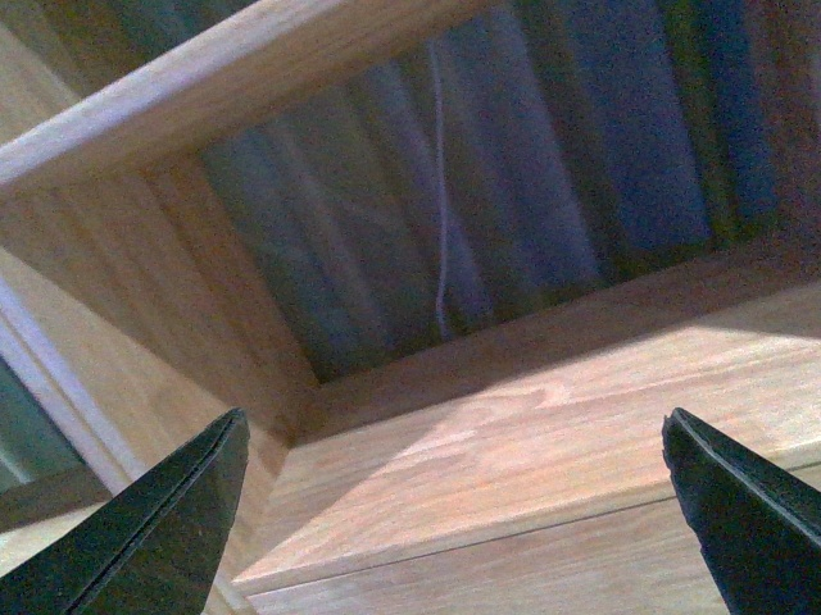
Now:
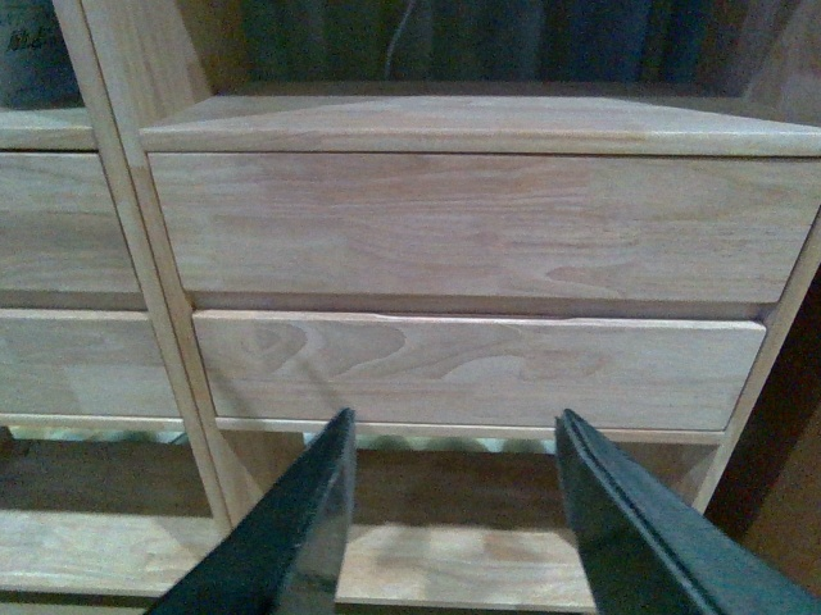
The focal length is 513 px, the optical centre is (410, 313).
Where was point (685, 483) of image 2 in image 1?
out of view
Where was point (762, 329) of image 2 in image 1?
out of view
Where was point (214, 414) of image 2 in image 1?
out of view
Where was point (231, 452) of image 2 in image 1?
out of view
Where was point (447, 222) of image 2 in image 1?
[570, 583]
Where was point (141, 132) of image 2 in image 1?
[234, 583]
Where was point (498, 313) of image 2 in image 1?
out of view
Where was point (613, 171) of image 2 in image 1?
hidden
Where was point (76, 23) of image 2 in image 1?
hidden
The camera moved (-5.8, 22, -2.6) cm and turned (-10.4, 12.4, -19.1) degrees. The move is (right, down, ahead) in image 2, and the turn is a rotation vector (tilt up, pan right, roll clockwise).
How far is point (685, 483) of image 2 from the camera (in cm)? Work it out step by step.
Same point in image 1: out of view, so can't triangulate
Depth by eye ≈ 67.2 cm
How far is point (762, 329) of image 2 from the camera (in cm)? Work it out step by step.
Same point in image 1: out of view, so can't triangulate
Depth by eye ≈ 49.1 cm
